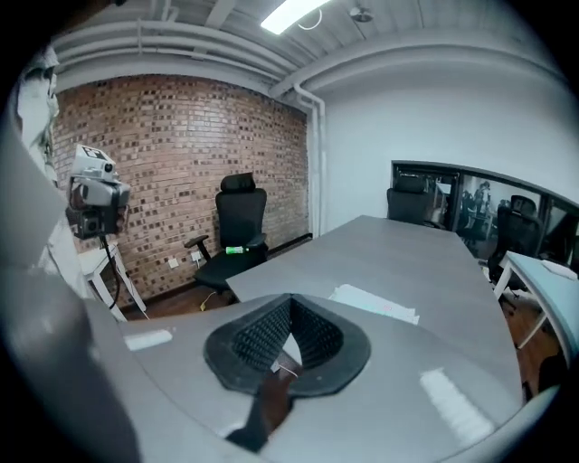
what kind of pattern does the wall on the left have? brown and tan bricks
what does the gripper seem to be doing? reaching toward a black basket-like container
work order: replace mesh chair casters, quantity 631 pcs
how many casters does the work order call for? 631 pcs
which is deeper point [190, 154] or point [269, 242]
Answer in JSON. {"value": "point [269, 242]"}
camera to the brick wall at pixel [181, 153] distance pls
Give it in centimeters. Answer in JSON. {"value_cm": 101.1}
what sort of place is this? it looks like an office or meeting room with tables and black swivel chairs.
